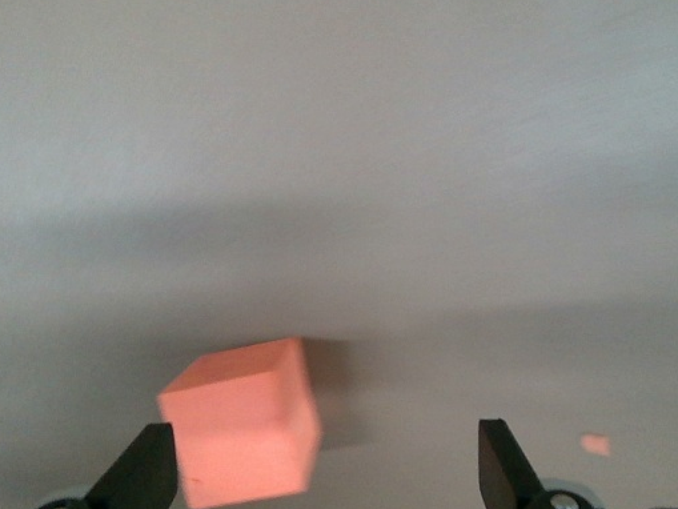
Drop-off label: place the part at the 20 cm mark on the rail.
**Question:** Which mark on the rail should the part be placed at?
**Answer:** The part should be placed at the 20 cm mark.

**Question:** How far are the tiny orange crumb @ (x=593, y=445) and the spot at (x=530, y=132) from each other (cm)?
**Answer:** 18.2

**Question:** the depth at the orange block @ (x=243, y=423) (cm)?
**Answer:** 22.7

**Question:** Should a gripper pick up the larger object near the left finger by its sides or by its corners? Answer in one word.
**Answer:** Sides

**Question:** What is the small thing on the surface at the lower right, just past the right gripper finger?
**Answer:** It is a small, flat-looking piece of pinkish-orange material.

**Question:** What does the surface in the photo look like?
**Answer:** It is a plain, smooth grey surface with soft shadows and faint shine.

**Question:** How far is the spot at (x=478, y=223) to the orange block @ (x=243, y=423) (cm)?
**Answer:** 15.7

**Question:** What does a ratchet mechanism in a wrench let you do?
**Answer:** Turn a fastener without repositioning the wrench

